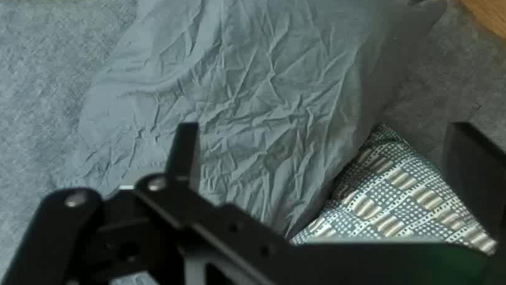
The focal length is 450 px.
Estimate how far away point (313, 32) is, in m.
0.57
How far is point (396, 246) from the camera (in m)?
0.10
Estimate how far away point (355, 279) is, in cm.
8.0
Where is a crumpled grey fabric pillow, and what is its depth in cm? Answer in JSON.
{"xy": [247, 61], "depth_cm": 59.8}
